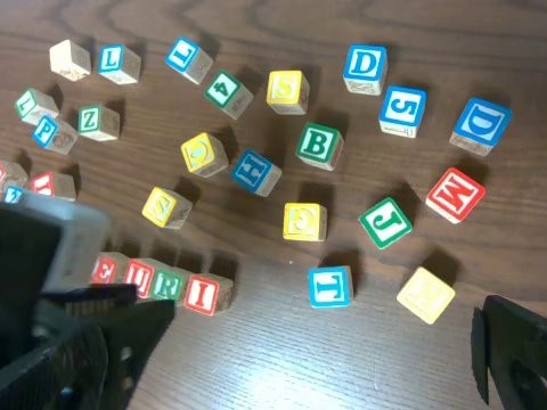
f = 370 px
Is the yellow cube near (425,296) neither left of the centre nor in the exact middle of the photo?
yes
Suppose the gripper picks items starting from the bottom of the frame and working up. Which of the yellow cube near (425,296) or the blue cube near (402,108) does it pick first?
the yellow cube
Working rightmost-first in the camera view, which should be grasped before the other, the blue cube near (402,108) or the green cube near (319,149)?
the blue cube
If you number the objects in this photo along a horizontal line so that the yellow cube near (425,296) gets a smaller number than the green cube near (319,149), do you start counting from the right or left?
right
